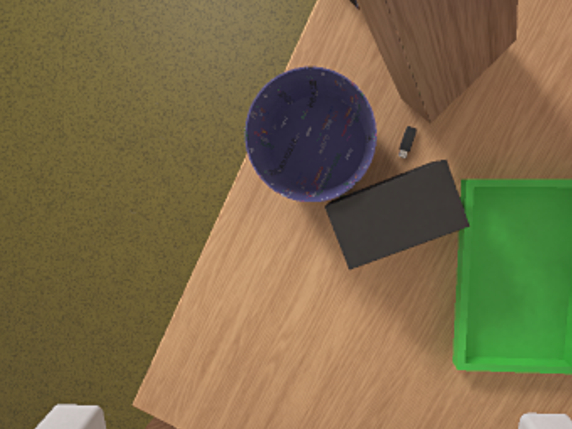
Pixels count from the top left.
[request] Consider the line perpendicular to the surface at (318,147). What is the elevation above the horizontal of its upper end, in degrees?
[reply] 90
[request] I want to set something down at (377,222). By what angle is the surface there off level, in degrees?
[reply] 0
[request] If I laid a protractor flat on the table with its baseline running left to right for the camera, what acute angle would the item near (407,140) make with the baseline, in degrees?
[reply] 73
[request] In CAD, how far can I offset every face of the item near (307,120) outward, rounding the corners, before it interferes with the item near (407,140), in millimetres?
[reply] 32
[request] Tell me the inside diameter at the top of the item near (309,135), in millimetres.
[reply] 107
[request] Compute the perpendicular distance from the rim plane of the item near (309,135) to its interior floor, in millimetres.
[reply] 79
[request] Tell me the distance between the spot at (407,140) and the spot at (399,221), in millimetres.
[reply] 101
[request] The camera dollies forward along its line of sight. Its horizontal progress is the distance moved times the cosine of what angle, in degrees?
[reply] 79
